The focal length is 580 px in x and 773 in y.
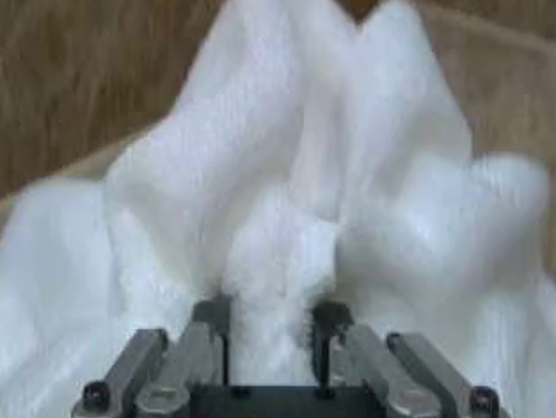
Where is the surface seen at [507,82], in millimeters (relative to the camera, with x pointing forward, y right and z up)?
(457, 177, 74)

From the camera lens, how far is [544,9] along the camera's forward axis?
0.489 m

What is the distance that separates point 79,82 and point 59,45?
22 millimetres

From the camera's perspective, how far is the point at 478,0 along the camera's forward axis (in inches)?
20.67

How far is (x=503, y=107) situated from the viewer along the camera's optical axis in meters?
0.429

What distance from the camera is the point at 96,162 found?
0.359 m

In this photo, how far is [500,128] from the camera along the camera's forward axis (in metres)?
0.406

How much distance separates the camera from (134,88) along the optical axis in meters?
0.369

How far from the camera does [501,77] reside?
463mm

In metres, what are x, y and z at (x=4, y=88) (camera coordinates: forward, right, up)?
(0.309, -0.152, 0.050)

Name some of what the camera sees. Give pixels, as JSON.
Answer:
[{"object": "crumpled white terry towel", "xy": [322, 159]}]

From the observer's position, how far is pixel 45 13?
31.4 centimetres
